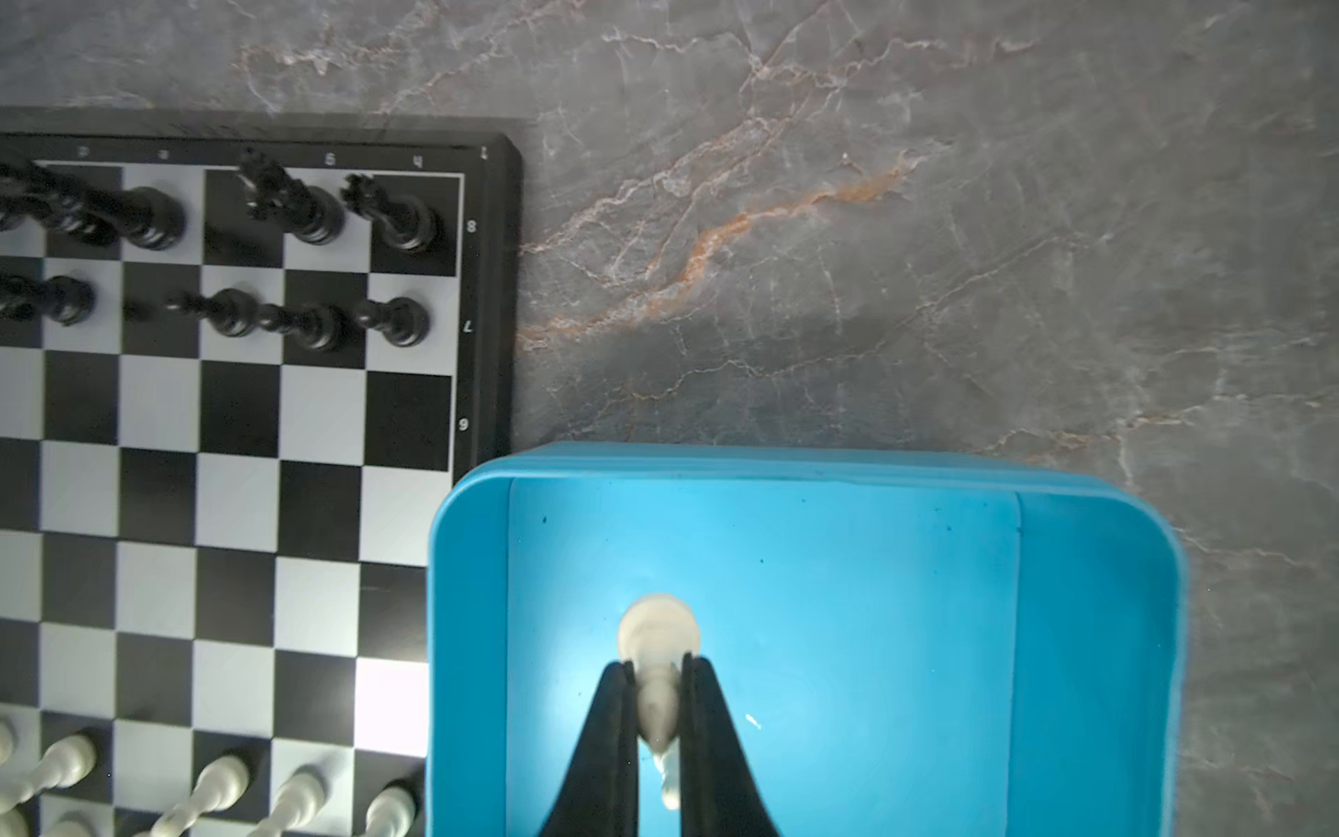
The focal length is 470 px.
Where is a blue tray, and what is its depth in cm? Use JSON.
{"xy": [941, 608], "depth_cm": 16.6}
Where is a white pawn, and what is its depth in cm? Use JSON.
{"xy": [300, 797], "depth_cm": 16.5}
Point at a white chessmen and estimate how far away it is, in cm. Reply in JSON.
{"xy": [225, 777], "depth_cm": 16.7}
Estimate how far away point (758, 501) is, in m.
0.17
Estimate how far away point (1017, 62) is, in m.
0.16
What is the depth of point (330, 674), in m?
0.17
